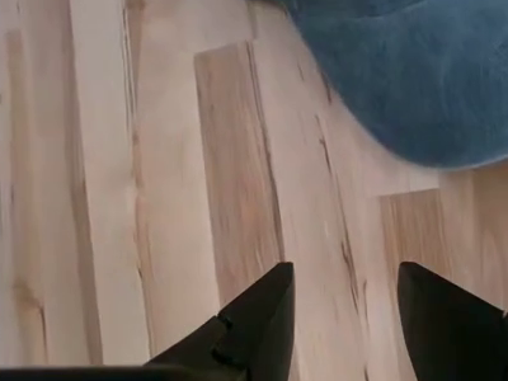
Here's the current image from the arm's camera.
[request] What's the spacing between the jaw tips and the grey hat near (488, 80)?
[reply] 11.4 cm
